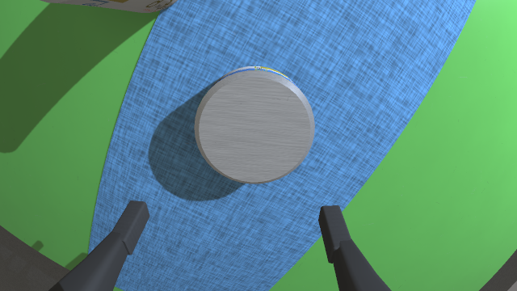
**Which way is the spot at pixel (346, 178) from the gripper, left or right? Answer in a sentence.**
I'd say right.

**you're the gripper. is the can at (254, 125) less than 20 cm from your fingertips?**
Yes

**to get to the spot at pixel (265, 28), which way does the gripper go and how far on each axis
Answer in a sentence.**
Head 1.4 cm right, 5.7 cm up and 13.3 cm forward.

**What's the fingertip-to-target distance if the target is the spot at pixel (365, 109)? Tell me briefly.**
About 16.6 cm.

